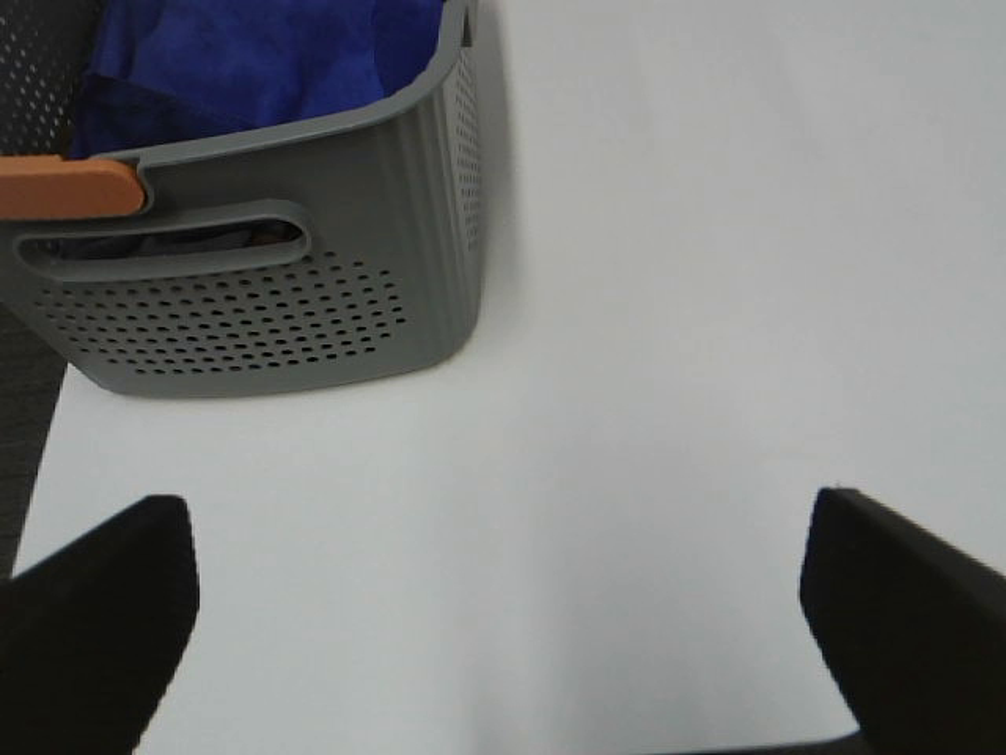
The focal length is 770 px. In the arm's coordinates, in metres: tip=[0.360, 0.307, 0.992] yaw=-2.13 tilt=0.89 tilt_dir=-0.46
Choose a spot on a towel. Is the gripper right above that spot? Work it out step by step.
Towel: pixel (253, 54)
Where the gripper would land: (553, 708)
Error right in the image ≈ -0.165 m
Error up in the image ≈ 0.349 m
Image right, in the arm's axes = (cos(yaw), sin(yaw)) = (cos(-2.13), sin(-2.13)) = (-0.531, -0.848)
Image up, in the arm's axes = (-sin(yaw), cos(yaw)) = (0.848, -0.531)
Move = error right × image right + error up × image up = -0.165 × (-0.531, -0.848) + 0.349 × (0.848, -0.531) = (0.384, -0.045) m
Goal = tip + move = (0.360, 0.307) + (0.384, -0.045) = (0.744, 0.262) m
Distance to move = √(0.384² + (-0.045)²) = 0.387 m
Lined up (within 0.02 m)? 0.387 ≥ 0.02, so no
